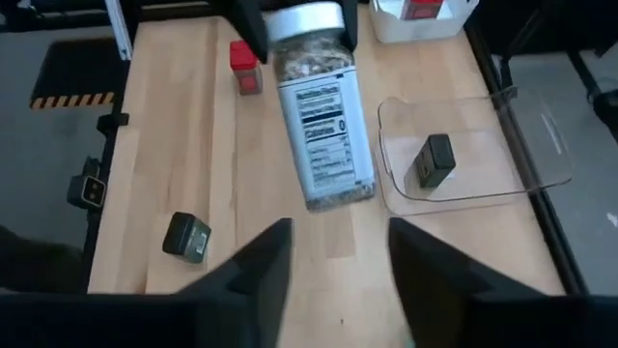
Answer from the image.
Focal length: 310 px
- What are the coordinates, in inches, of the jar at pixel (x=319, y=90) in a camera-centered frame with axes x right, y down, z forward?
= (0.2, -1.7, 6.3)
